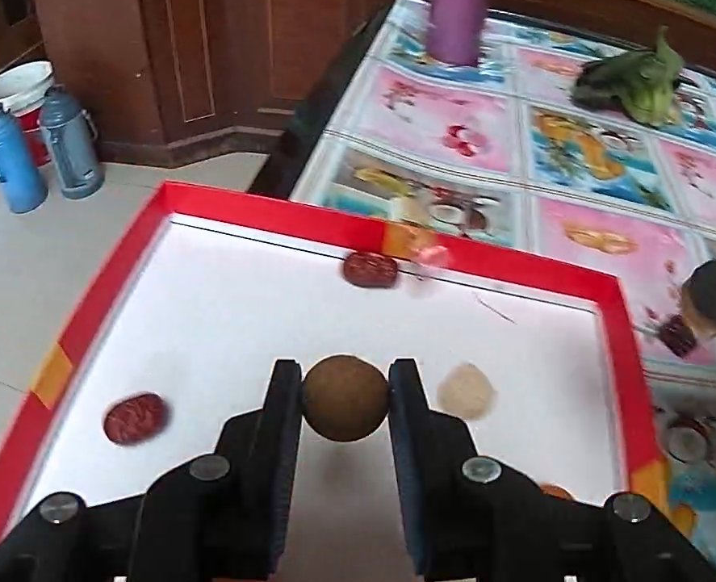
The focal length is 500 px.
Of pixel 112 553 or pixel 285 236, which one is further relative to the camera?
pixel 285 236

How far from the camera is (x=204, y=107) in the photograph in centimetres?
144.9

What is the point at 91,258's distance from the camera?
49.24 inches

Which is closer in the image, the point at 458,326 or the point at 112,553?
the point at 112,553

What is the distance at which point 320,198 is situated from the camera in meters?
0.30

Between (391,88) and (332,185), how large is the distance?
0.16 meters

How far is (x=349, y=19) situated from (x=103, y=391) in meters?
1.29

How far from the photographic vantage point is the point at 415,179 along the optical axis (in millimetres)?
339

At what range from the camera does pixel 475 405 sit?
0.21 meters

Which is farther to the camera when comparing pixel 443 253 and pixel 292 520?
pixel 443 253

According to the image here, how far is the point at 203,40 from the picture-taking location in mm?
1280

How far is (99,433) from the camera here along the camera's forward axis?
18.6cm

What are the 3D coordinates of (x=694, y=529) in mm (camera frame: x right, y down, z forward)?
(166, 122, 183)

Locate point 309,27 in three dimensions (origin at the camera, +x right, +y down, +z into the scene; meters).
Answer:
(-0.133, -0.739, 1.251)

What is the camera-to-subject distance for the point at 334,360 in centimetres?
11.6

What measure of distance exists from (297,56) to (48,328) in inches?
40.50

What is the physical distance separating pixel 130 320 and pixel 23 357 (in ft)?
3.56

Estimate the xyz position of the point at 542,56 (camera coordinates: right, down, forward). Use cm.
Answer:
(22.4, -27.5, 51.8)

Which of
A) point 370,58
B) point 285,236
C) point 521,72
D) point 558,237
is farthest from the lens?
point 521,72

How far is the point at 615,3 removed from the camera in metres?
1.02

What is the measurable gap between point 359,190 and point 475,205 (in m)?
0.08

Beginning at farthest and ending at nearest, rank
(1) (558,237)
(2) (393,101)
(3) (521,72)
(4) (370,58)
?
(3) (521,72), (4) (370,58), (2) (393,101), (1) (558,237)
